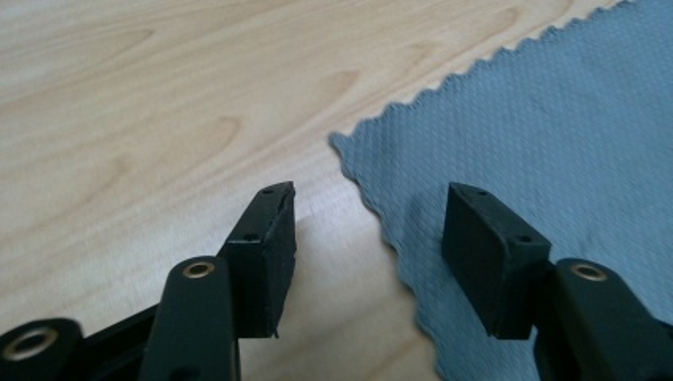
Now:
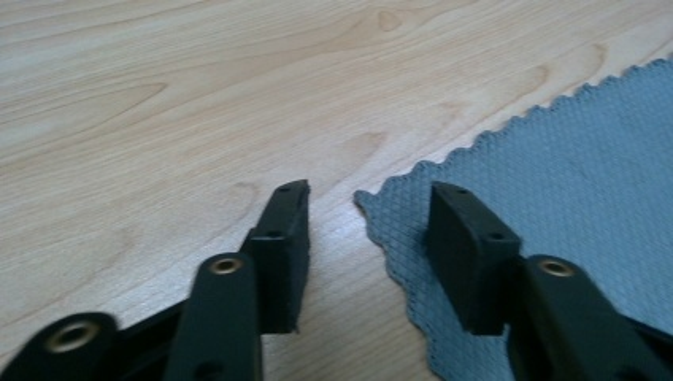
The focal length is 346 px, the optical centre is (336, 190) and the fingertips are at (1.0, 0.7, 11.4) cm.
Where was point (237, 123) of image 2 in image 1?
[220, 64]
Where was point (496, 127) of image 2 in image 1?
[462, 67]
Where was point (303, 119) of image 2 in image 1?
[282, 60]
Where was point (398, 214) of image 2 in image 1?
[370, 151]
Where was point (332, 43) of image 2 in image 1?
out of view
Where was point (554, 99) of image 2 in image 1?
[520, 41]
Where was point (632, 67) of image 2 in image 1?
[597, 9]
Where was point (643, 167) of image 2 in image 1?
[600, 101]
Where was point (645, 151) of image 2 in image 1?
[602, 87]
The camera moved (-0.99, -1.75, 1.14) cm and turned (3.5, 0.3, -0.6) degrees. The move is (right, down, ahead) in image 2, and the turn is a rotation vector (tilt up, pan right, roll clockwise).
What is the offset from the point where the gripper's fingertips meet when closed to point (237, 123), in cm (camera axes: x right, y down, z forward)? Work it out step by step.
Match in image 1: (220, 64)
Lens distortion: small
With the camera's turn undone = (220, 64) rotated by (-3.5, -0.3, 0.6) degrees = (222, 86)
Shift in y = 86 - 123 = -37 px
Pixels from centre = 86 - 190 = -104 px
Depth = (focal length * move down - pixels from centre * move ahead) / shift = (346 * (-1.75) - (-104) * 1.14) / (-37) = (-605.5 - (-118.56)) / (-37) = -486.94 / (-37) = 13.2 cm
Right of the camera = (x - centre x) * depth / focal length = (237 - 336) * 13.2 / 346 = -3.8 cm
Down from the camera = (y - centre y) * depth / focal length = (123 - 190) * 13.2 / 346 = -2.6 cm
Offset = (right, down, depth) - fingertips = (-3.8, -2.6, 13.2) - (1.0, 0.7, 11.4) = (-4.8, -3.3, 1.8) cm
Between the fingers? no
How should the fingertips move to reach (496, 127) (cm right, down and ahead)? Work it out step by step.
Match in image 1: (462, 67)
Lens distortion: small
With the camera's turn undone = (462, 67) rotated by (-3.5, -0.3, 0.6) degrees = (459, 92)
Shift in x = 459 - 496 = -37 px
Pixels from centre = 459 - 336 = 123 px
Depth = (focal length * move right - pixels from centre * move ahead) / shift = (346 * (-0.99) - 123 * 1.14) / (-37) = (-342.54 - 140.22) / (-37) = -482.76 / (-37) = 13.0 cm
Right of the camera = (x - centre x) * depth / focal length = (496 - 336) * 13.0 / 346 = 6.0 cm
Down from the camera = (y - centre y) * depth / focal length = (127 - 190) * 13.0 / 346 = -2.4 cm
Offset = (right, down, depth) - fingertips = (6.0, -2.4, 13.0) - (1.0, 0.7, 11.4) = (5.0, -3.1, 1.6) cm
Between the fingers? no
